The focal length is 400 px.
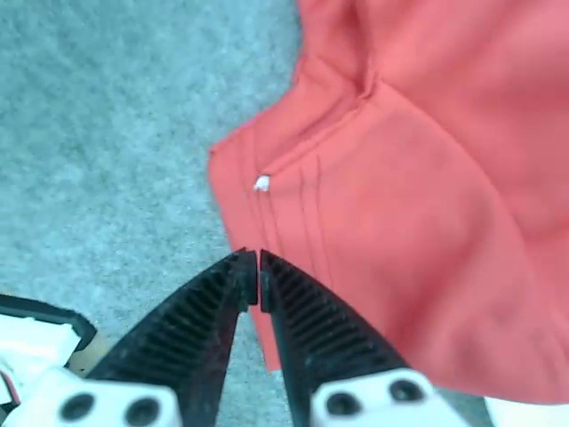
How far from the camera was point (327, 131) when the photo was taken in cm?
13.0

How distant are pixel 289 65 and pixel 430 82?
0.143 ft

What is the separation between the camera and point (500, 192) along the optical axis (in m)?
0.139

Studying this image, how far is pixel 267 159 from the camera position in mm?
137

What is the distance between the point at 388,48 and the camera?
120mm

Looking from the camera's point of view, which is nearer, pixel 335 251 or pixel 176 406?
pixel 176 406

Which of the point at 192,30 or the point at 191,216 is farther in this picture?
the point at 191,216

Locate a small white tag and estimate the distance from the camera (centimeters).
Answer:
[261,183], 13.9 centimeters

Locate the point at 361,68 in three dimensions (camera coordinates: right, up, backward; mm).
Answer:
(25, 43, -124)

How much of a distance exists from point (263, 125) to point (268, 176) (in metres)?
0.017

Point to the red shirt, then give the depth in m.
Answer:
[427, 222], 0.141 m

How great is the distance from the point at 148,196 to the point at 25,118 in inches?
1.79

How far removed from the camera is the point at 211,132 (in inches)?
5.28

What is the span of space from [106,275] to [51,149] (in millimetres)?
53

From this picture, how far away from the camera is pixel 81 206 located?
0.147 m

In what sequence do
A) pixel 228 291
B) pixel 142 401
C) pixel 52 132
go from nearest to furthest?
pixel 142 401 → pixel 228 291 → pixel 52 132

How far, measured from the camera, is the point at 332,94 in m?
0.128

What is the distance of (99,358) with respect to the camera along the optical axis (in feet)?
0.597

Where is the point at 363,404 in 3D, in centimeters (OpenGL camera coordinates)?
(1.5, -3.6, -7.4)
